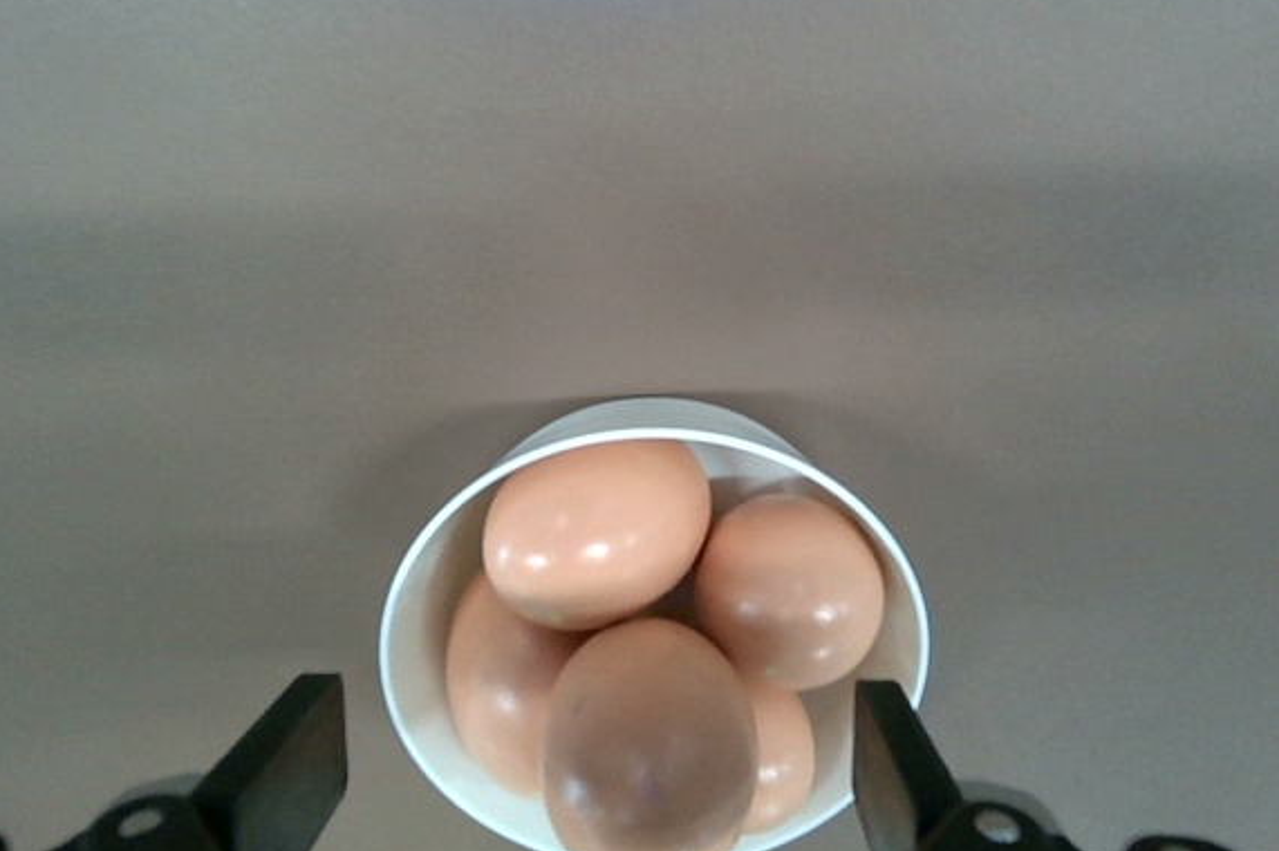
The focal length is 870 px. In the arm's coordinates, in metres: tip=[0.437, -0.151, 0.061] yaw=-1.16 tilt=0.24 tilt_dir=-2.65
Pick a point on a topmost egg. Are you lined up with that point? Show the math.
Topmost egg: at (648, 753)
Where the gripper would land: (606, 697)
Gap right in the image ~ 0.007 m
Gap up in the image ~ -0.005 m
Image right, in the arm's axes = (cos(yaw), sin(yaw)) = (cos(-1.16), sin(-1.16)) = (0.399, -0.917)
Image up, in the arm's axes = (-sin(yaw), cos(yaw)) = (0.917, 0.399)
Move = gap right * image right + gap up * image up = 0.007 * (0.399, -0.917) + (-0.005) * (0.917, 0.399) = (-0.002, -0.008) m
Target = tip + move = (0.437, -0.151) + (-0.002, -0.008) = (0.435, -0.159) m
Length of the move = sqrt((-0.002)**2 + (-0.008)**2) = 0.008 m
Lined up (within 0.02 m)? 0.008 < 0.02, so yes
